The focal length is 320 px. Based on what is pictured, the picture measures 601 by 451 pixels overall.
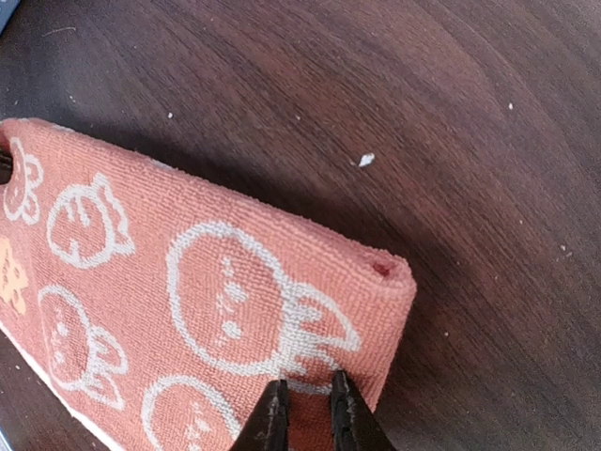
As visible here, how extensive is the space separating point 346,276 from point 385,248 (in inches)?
0.73

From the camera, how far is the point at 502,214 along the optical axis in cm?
8.6

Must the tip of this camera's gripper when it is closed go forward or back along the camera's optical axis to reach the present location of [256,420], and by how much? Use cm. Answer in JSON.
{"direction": "back", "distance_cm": 2.5}

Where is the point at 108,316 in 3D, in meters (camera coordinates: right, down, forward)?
(-0.080, 0.037, 0.108)

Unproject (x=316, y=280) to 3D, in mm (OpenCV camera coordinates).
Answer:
(3, 16, 87)

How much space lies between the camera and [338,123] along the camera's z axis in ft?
0.33

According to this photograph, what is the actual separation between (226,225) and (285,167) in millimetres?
28

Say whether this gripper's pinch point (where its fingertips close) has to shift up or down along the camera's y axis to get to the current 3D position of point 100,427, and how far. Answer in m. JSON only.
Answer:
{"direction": "down", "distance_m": 0.042}

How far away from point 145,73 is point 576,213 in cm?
17.9

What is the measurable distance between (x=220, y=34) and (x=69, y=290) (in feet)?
0.42

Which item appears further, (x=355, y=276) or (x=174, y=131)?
(x=174, y=131)

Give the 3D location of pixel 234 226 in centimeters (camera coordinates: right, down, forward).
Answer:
(-2.1, 0.1, 9.2)

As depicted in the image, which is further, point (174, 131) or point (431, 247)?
point (174, 131)

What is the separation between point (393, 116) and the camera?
0.10m

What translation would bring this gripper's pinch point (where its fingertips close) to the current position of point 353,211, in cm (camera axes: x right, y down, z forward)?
(1.3, -5.8, 0.6)

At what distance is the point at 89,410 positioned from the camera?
4.28 inches

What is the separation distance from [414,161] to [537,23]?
7.9 centimetres

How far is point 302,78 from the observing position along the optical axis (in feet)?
0.34

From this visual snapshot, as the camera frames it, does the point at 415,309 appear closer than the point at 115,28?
Yes

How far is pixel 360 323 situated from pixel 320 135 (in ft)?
0.19

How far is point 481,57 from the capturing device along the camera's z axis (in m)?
0.09

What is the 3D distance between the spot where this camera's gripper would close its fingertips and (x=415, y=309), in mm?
43

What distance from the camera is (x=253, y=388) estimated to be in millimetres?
93

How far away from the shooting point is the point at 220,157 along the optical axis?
109 millimetres

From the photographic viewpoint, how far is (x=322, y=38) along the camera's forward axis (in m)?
0.10
